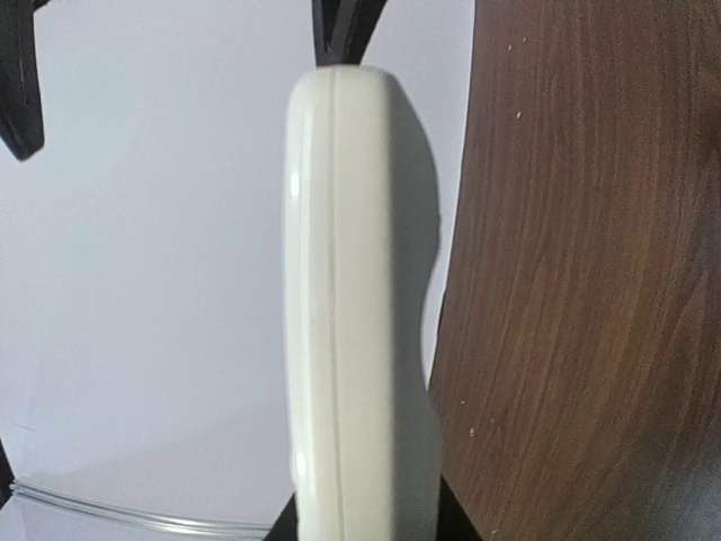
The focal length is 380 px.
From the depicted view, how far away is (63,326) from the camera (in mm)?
542

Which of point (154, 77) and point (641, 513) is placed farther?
point (154, 77)

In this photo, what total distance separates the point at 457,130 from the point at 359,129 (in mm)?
600

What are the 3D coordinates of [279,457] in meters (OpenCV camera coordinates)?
(-0.173, 0.335, 0.660)

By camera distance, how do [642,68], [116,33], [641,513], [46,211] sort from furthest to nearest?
[46,211]
[116,33]
[642,68]
[641,513]

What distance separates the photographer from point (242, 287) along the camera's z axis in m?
0.589

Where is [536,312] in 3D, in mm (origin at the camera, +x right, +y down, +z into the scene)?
(173, 32, 368)

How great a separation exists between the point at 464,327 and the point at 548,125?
299 mm

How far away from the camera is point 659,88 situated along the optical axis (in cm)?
20.8

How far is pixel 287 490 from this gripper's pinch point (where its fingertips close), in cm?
71.3

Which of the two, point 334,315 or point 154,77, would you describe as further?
point 154,77

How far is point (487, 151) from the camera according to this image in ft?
1.634

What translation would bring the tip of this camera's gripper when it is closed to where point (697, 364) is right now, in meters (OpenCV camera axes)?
(0.210, 0.000, 0.085)

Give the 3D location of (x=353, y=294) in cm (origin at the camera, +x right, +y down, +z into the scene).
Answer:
(-0.2, 0.1, 4.4)

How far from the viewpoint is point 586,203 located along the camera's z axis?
302 mm

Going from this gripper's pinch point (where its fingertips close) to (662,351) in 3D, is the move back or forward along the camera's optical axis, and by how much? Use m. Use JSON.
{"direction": "forward", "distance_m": 0.116}

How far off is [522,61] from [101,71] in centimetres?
66.4

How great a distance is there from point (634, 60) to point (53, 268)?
0.861 m

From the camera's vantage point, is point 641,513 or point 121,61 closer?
point 641,513

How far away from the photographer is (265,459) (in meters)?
0.656

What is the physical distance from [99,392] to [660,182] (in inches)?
34.04

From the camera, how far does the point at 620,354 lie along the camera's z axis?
25.0 cm

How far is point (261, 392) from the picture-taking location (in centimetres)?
62.8

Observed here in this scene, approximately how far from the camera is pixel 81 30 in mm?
440

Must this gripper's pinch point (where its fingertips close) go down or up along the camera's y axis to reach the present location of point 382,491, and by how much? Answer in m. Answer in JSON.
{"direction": "up", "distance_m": 0.026}

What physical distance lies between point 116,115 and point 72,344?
1.375 ft

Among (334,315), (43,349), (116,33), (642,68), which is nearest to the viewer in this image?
(334,315)
